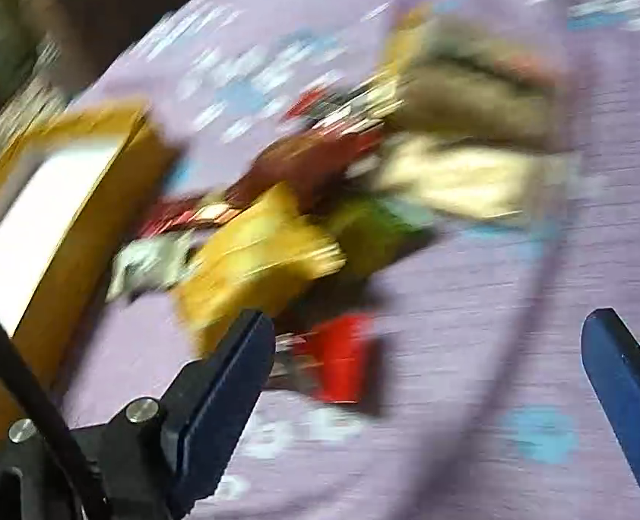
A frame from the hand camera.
Input: Tell me whether pixel column 538, row 271 is closer to the camera than the box at column 53, row 281. Return a boolean.
Output: True
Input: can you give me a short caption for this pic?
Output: gripper over a pile of shiny wrapped packets
Input: How far do you reckon the box at column 53, row 281 is from the red packet at column 346, row 358 (m)? Digits only.
Output: 0.186
Input: So how far away from us is the yellow packet at column 258, row 259 in this picture (m)? Digits only.
Output: 0.189
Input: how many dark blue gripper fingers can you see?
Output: there are two of them.
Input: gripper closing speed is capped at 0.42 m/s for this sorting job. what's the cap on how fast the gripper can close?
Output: it's capped at 0.42 m/s.
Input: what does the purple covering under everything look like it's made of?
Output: some kind of fabric
